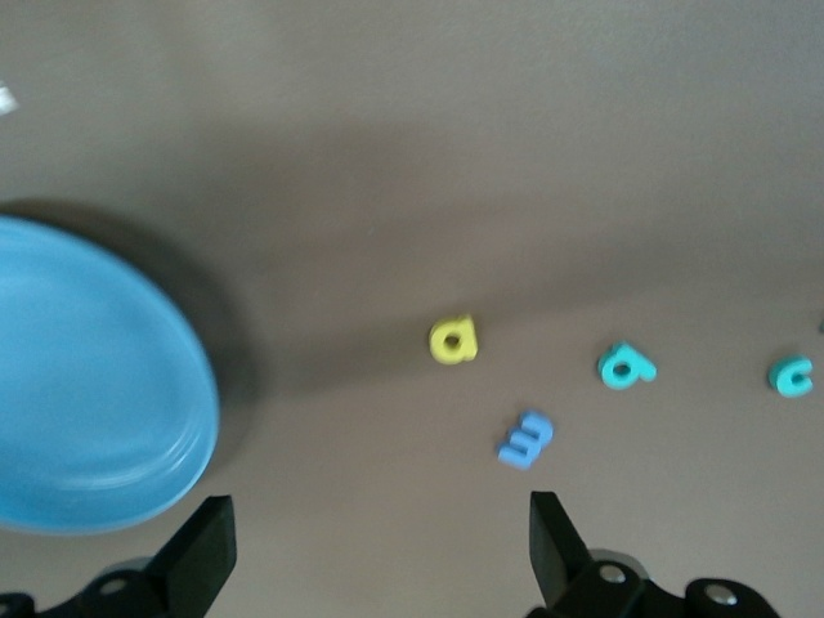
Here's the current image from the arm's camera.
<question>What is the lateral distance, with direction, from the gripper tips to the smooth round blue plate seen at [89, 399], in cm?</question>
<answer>left: 18.2 centimetres</answer>
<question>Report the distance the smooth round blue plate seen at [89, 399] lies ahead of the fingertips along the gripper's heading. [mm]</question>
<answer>roughly 127 millimetres</answer>
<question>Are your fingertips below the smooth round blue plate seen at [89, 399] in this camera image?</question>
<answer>yes</answer>
